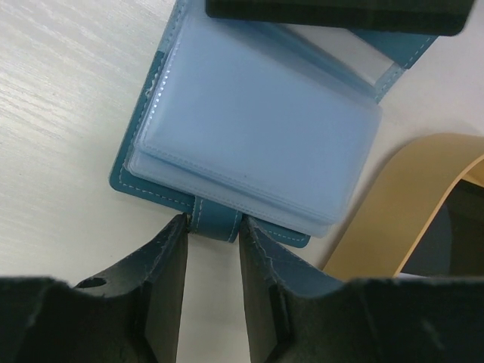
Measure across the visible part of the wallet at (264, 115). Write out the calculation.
Real span ≈ 10.1 cm
Edges: (148, 72), (367, 154)
Span in the image = √((367 - 148)² + (154 - 72)²) = 234 px
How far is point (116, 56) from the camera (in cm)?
12.6
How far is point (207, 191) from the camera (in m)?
0.131
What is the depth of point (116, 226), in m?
0.145
